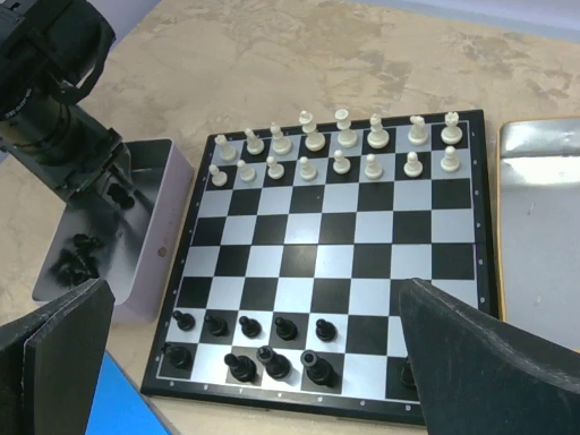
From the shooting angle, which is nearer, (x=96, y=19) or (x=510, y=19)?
(x=96, y=19)

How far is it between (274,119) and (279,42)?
0.13m

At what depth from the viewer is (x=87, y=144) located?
434 millimetres

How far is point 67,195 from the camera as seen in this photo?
44.8 centimetres

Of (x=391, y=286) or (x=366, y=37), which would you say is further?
(x=366, y=37)

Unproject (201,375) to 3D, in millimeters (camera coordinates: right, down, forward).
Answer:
(-74, 131, 398)

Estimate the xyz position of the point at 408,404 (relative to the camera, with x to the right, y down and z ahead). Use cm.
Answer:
(8.3, 13.2, 34.5)

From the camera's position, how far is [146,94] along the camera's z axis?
64.6 centimetres

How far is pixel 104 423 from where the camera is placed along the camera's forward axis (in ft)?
1.33

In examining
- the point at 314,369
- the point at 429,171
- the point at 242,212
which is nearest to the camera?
the point at 314,369

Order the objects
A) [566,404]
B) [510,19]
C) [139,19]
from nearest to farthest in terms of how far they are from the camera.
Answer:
[566,404] → [510,19] → [139,19]

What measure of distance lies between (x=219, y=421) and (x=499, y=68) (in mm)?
427

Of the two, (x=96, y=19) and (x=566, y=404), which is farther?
(x=96, y=19)

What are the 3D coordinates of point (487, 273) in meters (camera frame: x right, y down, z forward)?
(0.149, 0.043, 0.381)

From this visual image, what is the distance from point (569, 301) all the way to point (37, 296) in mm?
452

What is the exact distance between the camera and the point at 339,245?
42.8 centimetres

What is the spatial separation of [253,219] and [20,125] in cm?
21.2

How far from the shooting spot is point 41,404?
9.7 centimetres

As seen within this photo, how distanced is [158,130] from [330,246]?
291 mm

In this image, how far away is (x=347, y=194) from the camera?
453 mm

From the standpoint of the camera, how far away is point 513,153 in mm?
431

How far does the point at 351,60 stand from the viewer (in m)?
0.57

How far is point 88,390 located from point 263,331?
0.28 meters
